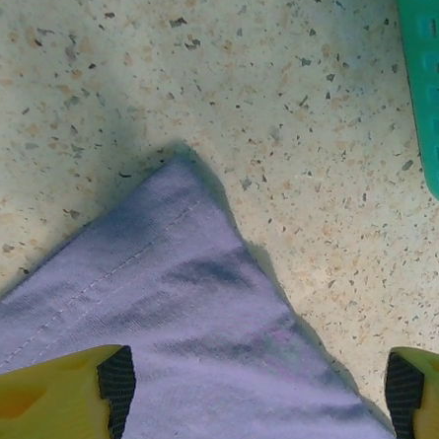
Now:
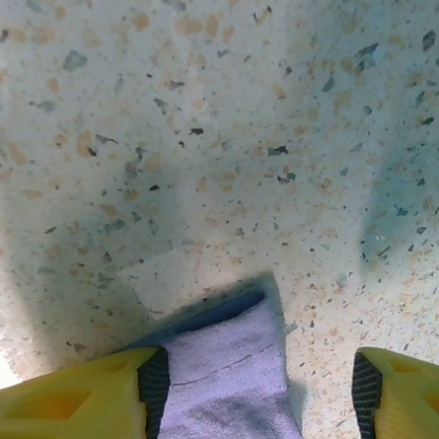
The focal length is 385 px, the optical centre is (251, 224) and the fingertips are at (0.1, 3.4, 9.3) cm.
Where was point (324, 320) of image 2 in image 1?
[273, 173]
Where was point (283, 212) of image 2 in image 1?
[201, 75]
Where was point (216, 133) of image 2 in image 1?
[125, 15]
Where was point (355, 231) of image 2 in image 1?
[270, 85]
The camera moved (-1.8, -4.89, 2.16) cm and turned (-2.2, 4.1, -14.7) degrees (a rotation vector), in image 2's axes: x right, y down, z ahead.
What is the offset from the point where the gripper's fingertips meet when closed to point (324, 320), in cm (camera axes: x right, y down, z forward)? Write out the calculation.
Match in image 1: (273, 173)
Lens distortion: small
Corrected for the turn = (273, 173) rotated by (2.2, -4.1, 14.7) degrees = (260, 162)
Disparity in y = 162 − 320 = -158 px
Pixels from centre = 162 − 224 = -62 px
Depth = (focal length × move down − pixels from centre × move ahead) / disparity = (385 × (-4.89) − (-62) × 2.16) / (-158) = (-1882.65 − (-133.92)) / (-158) = -1748.73 / (-158) = 11.1 cm
Right of the camera = (x − centre x) × depth / focal length = (324 − 251) × 11.1 / 385 = 2.1 cm
Down from the camera = (y − centre y) × depth / focal length = (320 − 224) × 11.1 / 385 = 2.8 cm
From the fingertips = (right, down, depth) − fingertips = (2.1, 2.8, 11.1) − (0.1, 3.4, 9.3) = (2.0, -0.6, 1.8) cm
Would closing now pinch that exact spot? no
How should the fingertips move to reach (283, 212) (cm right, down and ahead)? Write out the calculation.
Match in image 1: (201, 75)
Lens distortion: small
Corrected for the turn = (201, 75) rotated by (2.2, -4.1, 14.7) degrees = (215, 45)
Disparity in y = 45 − 212 = -167 px
Pixels from centre = 45 − 224 = -179 px
Depth = (focal length × move down − pixels from centre × move ahead) / disparity = (385 × (-4.89) − (-179) × 2.16) / (-167) = (-1882.65 − (-386.64)) / (-167) = -1496.01 / (-167) = 9.0 cm
Right of the camera = (x − centre x) × depth / focal length = (283 − 251) × 9.0 / 385 = 0.7 cm
Down from the camera = (y − centre y) × depth / focal length = (212 − 224) × 9.0 / 385 = -0.3 cm
From the fingertips = (right, down, depth) − fingertips = (0.7, -0.3, 9.0) − (0.1, 3.4, 9.3) = (0.6, -3.7, -0.3) cm
Would closing now pinch that exact spot? no
